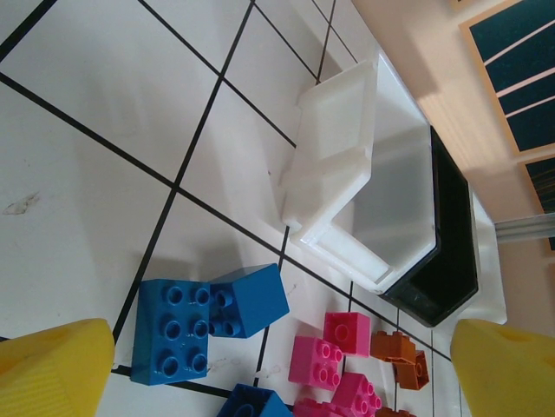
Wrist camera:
Input: If the goal is to widen the gap to the blue lego at pixel [170, 347], should the gripper travel up or down in the image?
[A] up
[B] down
Output: [A]
Input: in the image, relative to the pink brick at pixel [316, 358], is the blue lego at pixel [170, 347] left or right?
[A] right
[B] left
Output: [B]
Input: Where the pink brick at pixel [316, 358] currently is, that's where the blue brick at pixel [249, 401] should go; what's the move in the camera's left/right, up/down and forward/back directions?
[A] 2 inches left / 0 inches up / 2 inches forward
[B] 2 inches right / 0 inches up / 2 inches forward
Output: [B]
Input: Is the pink brick at pixel [316, 358] supposed to come closer to the camera or go farther from the camera to get to the blue lego at pixel [170, 347]?
[A] closer
[B] farther
Output: [A]
